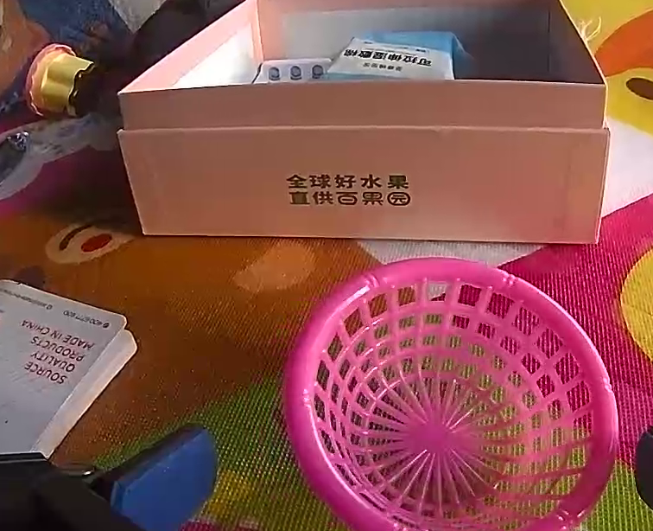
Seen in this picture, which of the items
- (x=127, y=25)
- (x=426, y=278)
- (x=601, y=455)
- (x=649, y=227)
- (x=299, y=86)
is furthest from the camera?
(x=127, y=25)

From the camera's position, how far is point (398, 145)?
238 millimetres

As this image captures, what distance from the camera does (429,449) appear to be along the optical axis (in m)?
0.136

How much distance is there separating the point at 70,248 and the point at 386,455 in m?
0.214

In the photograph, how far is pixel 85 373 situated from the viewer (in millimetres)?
205

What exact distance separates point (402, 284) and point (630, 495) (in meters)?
0.088

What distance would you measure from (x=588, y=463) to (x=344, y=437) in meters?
0.052

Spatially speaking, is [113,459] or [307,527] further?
[113,459]

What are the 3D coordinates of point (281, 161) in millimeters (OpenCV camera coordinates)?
(-18, -41, 253)

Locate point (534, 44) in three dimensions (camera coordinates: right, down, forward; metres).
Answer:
(0.131, -0.144, 0.385)

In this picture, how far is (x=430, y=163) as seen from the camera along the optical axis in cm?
24.0

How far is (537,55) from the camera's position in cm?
38.3

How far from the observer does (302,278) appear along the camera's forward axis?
253 millimetres

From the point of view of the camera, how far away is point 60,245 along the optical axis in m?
0.297

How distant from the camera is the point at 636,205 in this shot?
0.272 metres

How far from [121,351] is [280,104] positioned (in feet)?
0.354

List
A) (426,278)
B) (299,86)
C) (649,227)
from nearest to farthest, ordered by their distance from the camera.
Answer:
(426,278)
(299,86)
(649,227)

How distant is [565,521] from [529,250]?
15.3 cm

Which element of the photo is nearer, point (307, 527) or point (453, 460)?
point (453, 460)

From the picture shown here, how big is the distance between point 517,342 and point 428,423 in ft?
0.088

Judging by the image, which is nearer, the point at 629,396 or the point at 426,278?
the point at 426,278

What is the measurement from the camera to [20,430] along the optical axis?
7.41 inches

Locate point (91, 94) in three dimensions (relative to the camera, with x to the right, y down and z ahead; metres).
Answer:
(-0.180, -0.127, 0.453)
